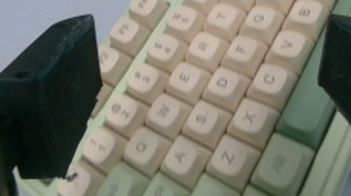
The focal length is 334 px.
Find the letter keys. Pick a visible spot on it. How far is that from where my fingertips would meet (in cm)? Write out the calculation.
Where the fingertips would meet: at (208, 44), depth ≈ 10.8 cm
Letter keys: at (229, 64), depth ≈ 15.7 cm
Ahead = object depth - fingertip depth = 15.7 - 10.8 = 4.9 cm
Right of the fingertips ≈ 1.2 cm
Down from the fingertips ≈ 0.8 cm
Distance = √(ahead² + right² + down²) = √(4.9² + 1.2² + 0.8²) = 5.1 cm
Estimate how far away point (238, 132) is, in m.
0.139
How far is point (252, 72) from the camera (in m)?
0.153
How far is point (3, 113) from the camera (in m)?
0.074
